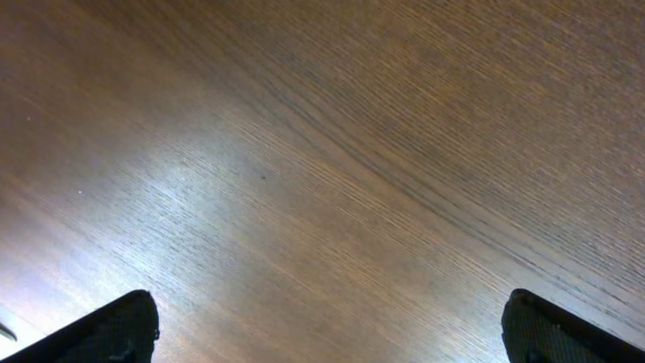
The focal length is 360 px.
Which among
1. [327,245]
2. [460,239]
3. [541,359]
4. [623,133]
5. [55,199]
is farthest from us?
[55,199]

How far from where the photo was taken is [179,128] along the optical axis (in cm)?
26.2

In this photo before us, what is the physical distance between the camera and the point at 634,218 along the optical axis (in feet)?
0.614

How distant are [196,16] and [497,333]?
0.289 meters

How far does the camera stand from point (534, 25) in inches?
6.80

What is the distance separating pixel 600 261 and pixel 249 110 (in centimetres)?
23.4

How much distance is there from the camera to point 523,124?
18.9 centimetres

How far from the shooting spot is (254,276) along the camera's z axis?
0.288 meters

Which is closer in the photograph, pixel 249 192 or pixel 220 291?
pixel 249 192

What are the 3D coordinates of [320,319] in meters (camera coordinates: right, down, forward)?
(-0.002, 0.110, 0.282)

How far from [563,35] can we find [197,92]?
219 mm

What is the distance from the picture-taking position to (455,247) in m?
0.226

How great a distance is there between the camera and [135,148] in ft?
0.926

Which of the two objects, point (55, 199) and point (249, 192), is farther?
point (55, 199)

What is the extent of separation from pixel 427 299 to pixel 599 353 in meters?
0.192

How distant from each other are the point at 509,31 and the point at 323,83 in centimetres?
10.4

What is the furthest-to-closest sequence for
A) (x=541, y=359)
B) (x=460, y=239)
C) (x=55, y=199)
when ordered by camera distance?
(x=55, y=199) > (x=460, y=239) > (x=541, y=359)

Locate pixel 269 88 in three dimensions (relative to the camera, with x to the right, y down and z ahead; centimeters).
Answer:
(-3.4, -6.0, 22.9)

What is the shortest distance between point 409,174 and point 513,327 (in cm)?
13.6

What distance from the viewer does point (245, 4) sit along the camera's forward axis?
21.6 cm

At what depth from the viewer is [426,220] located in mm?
226

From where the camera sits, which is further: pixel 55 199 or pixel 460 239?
pixel 55 199

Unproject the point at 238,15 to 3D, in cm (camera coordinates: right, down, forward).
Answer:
(-5.2, -10.2, 22.0)
